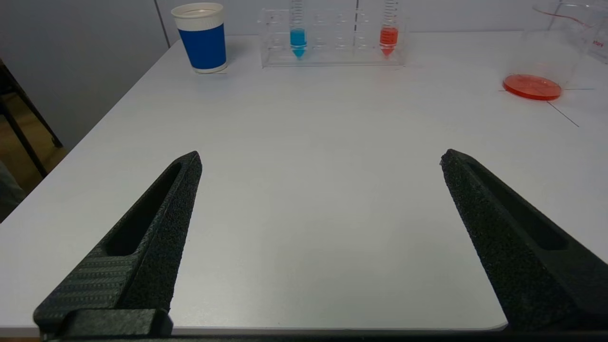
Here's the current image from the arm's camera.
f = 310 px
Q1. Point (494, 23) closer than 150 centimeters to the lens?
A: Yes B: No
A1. A: Yes

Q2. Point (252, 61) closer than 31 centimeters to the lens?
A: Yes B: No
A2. B: No

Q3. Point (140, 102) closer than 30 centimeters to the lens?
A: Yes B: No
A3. B: No

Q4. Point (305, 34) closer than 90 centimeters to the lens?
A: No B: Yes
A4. B: Yes

